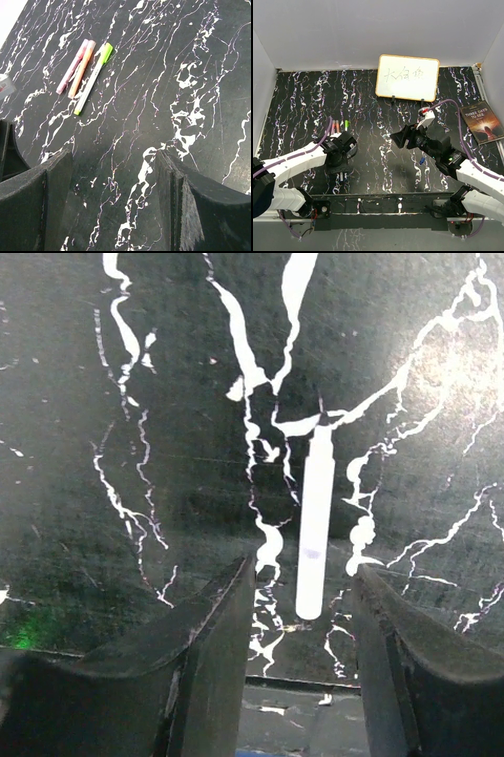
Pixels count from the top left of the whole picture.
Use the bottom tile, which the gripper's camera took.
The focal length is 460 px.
Q1. How far forward until the jaws are level with the slim white cylindrical pen at (315, 514)? Report lengths in cm. Digits only.
A1. 1.7

Q2. How far must I translate sideways so my jaws align with the slim white cylindrical pen at (315, 514)? Report lengths in cm.
A2. right by 0.5

